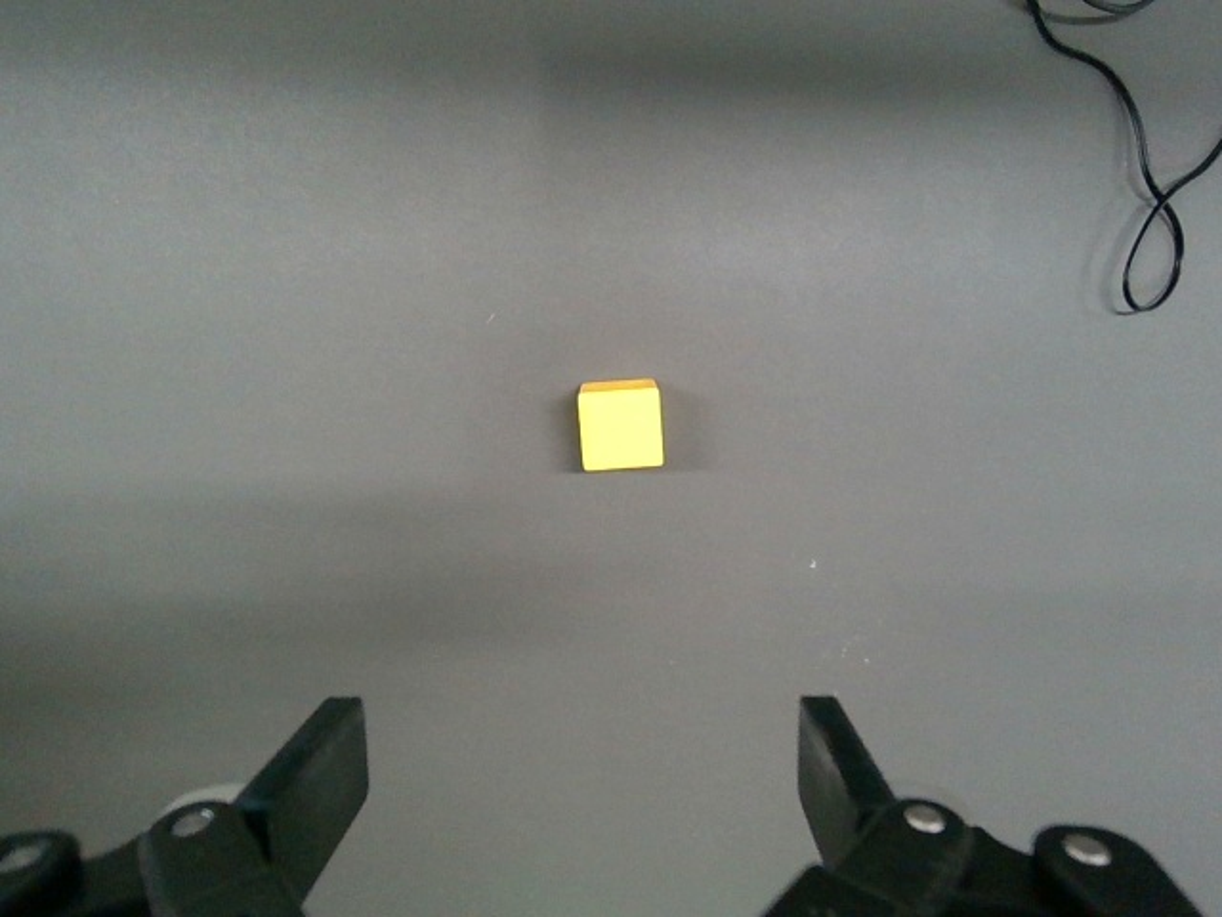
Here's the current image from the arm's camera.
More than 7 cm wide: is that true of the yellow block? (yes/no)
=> No.
